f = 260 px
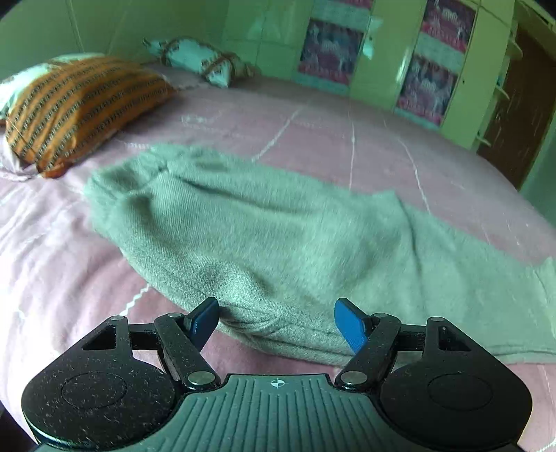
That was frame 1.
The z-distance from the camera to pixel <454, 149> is 91.9 cm.
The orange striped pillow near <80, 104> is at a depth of 27.0 cm.
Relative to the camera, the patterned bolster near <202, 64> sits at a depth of 69.1 cm.
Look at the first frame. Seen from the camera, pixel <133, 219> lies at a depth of 17.1 cm.
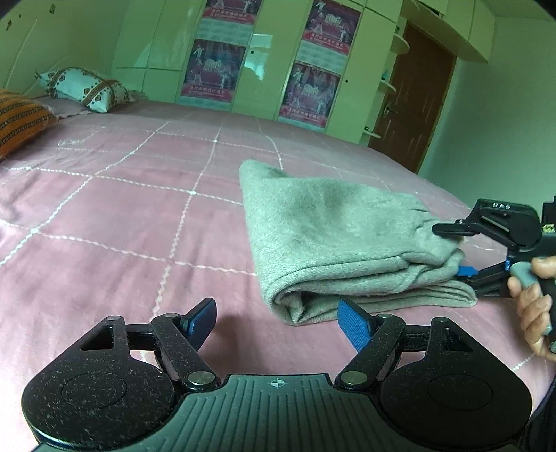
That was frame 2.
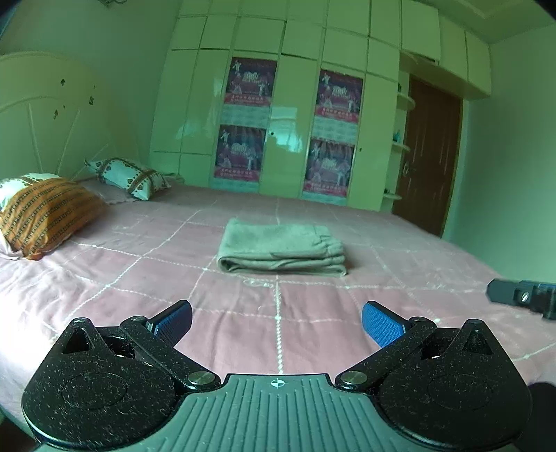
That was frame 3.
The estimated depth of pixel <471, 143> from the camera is 231.1 cm.
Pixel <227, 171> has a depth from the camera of 205.0 cm.
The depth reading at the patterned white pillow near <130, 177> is 97.8 cm.
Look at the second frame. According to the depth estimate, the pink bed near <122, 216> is 22.2 cm from the camera.
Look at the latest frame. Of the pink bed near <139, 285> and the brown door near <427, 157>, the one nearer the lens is the pink bed.
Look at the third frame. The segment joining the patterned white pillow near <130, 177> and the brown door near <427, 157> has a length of 291.0 cm.
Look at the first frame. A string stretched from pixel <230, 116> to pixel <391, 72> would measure 155.8 cm.
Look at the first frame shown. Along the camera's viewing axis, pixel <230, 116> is 50.3 cm out.
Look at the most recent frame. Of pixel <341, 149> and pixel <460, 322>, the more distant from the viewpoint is pixel <341, 149>.
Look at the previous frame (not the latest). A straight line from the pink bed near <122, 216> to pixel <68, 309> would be 12.9 cm long.
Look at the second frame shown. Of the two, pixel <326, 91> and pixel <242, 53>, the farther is pixel <326, 91>.
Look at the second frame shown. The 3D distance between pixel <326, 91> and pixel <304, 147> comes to 134.2 cm.
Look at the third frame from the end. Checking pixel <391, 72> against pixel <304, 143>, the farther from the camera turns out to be pixel <391, 72>.
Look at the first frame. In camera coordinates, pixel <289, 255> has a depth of 21.7 cm.
